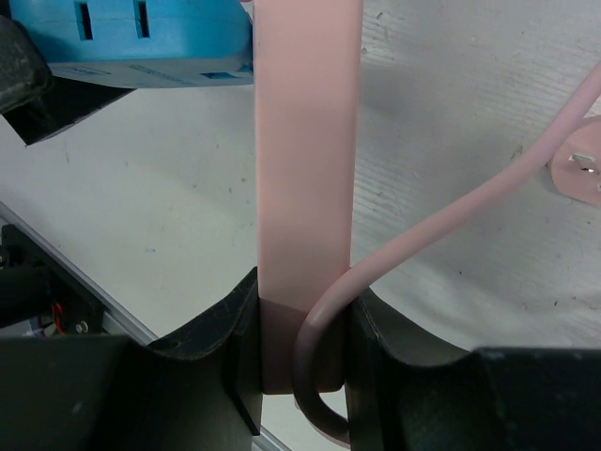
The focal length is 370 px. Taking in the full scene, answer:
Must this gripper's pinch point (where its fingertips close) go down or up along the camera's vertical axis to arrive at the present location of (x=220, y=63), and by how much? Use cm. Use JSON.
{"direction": "up", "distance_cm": 6.0}

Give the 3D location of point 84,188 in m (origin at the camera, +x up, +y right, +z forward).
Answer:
(0.043, -0.226, 0.370)

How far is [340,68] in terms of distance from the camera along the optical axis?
93mm

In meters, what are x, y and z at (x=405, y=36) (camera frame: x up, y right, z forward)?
(0.102, 0.051, 0.192)

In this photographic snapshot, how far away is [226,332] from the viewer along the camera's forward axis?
0.272 feet

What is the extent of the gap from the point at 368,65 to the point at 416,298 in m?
0.136

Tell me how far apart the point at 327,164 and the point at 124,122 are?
0.932 ft

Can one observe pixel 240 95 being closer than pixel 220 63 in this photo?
No

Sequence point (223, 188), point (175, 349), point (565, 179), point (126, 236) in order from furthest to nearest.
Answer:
1. point (126, 236)
2. point (223, 188)
3. point (565, 179)
4. point (175, 349)

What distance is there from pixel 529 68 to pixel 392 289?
13.4cm

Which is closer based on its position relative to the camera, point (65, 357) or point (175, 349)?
point (65, 357)

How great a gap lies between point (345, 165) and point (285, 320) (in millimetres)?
49

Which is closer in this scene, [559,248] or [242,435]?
[242,435]

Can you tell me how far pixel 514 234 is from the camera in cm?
18.4

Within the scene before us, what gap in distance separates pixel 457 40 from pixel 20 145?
1.539 feet

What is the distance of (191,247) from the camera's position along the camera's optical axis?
0.307 metres

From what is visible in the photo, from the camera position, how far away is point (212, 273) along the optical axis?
0.300 m

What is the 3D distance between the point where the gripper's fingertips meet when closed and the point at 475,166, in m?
0.107

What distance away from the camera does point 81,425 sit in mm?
29

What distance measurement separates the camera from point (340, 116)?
97mm

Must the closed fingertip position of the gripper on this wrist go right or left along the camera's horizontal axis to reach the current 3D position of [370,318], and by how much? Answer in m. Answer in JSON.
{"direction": "right", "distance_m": 0.018}

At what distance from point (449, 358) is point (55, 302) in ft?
1.537

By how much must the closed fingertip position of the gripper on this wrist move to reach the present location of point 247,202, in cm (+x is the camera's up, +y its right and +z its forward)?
(3.9, -4.2, 11.8)

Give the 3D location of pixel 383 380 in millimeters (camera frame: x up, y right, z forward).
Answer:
(-30, 15, 75)

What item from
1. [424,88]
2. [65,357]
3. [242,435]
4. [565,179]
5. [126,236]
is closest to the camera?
[65,357]

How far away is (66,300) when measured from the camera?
16.11 inches

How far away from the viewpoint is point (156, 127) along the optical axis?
0.299 meters
